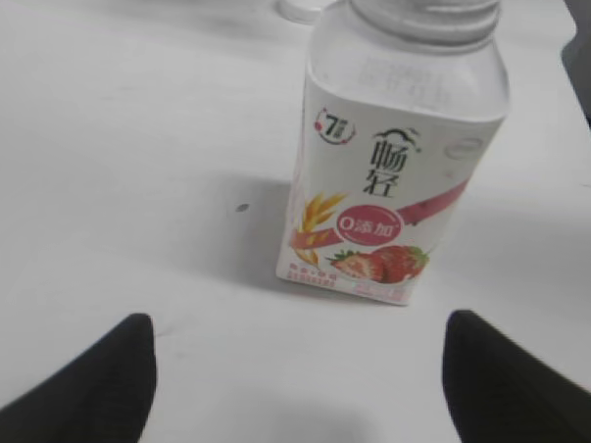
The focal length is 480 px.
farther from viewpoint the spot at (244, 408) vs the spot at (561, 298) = the spot at (561, 298)
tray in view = false
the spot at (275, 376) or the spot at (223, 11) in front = the spot at (275, 376)
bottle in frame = true
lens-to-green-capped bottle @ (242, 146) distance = not found
